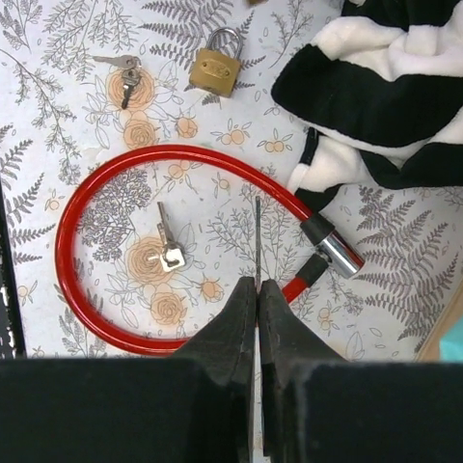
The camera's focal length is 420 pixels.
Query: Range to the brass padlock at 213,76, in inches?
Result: 13.8 in
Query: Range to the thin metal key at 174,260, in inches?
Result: 13.6 in
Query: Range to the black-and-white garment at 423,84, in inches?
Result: 11.3 in
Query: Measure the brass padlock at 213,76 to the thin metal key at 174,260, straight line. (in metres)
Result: 0.158 m
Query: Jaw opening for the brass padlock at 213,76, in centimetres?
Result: 3.8 cm
